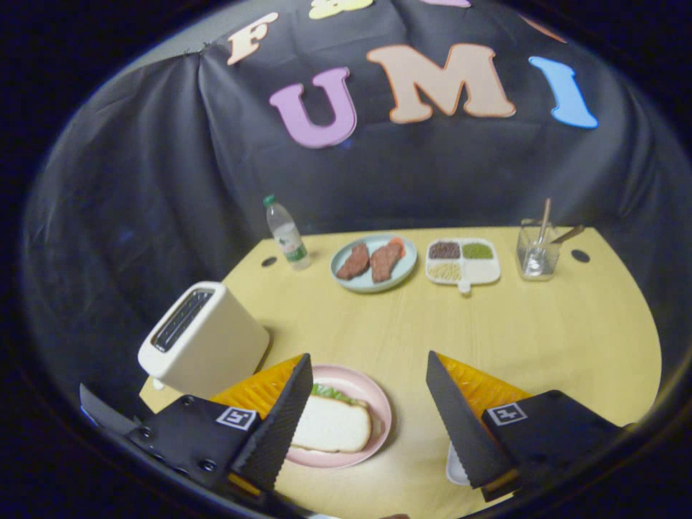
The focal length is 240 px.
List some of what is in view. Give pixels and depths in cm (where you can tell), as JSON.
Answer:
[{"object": "toaster", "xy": [204, 339], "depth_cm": 28.6}, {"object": "yellow worktop", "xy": [555, 325], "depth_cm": 26.7}, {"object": "leafy greens", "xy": [331, 393], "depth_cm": 28.8}, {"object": "pink plate", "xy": [378, 404], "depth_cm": 25.9}, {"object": "white tray", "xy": [458, 468]}]

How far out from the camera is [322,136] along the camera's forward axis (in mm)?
626

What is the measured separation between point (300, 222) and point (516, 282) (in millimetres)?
730

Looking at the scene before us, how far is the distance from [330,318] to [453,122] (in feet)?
2.054

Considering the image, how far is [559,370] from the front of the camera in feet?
0.649

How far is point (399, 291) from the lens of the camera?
465mm

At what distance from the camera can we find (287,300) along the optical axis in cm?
53.3

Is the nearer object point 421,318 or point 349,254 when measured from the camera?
point 421,318

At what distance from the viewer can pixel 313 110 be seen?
22.61 inches

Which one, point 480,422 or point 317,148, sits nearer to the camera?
point 480,422

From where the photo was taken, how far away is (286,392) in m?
0.091

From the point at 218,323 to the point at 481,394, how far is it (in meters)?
0.358

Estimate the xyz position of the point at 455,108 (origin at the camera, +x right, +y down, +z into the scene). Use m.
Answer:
(0.264, -0.458, 0.443)

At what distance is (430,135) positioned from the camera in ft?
1.719

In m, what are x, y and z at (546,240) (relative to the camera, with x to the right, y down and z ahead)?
(0.404, -0.051, 0.355)

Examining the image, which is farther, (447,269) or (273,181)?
(273,181)

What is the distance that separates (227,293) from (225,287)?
0.011 meters

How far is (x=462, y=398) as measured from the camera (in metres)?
0.074
